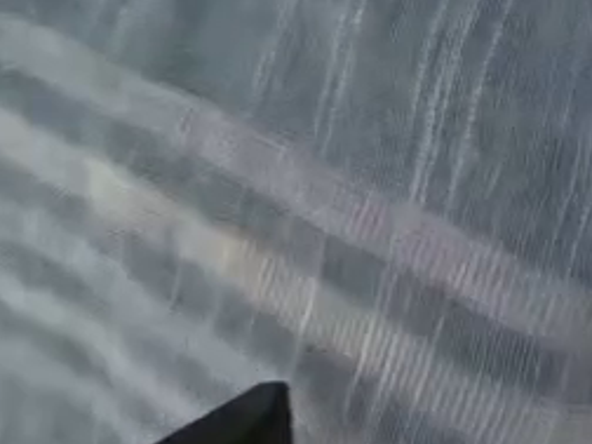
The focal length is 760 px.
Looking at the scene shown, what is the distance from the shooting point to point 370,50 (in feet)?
0.434

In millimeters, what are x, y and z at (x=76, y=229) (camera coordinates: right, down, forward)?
(-43, 2, 163)

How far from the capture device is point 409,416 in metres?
0.125

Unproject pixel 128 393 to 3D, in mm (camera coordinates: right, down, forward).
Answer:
(-33, 35, 160)

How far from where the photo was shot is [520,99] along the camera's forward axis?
0.386ft

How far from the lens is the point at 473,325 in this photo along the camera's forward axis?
0.119m

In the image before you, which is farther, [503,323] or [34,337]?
[34,337]

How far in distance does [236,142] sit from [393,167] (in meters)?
0.032

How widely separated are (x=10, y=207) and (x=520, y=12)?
0.113 metres

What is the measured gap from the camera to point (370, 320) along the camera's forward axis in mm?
130

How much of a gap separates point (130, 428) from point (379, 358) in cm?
6.1

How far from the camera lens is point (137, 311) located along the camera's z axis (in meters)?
0.157

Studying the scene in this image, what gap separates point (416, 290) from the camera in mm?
125

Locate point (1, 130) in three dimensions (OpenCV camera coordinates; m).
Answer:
(-0.060, -0.018, 0.174)

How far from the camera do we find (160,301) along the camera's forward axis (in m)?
0.154

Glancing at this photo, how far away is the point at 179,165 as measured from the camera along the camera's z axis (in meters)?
0.151

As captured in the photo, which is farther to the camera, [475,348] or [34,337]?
[34,337]

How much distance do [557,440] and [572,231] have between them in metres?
0.034
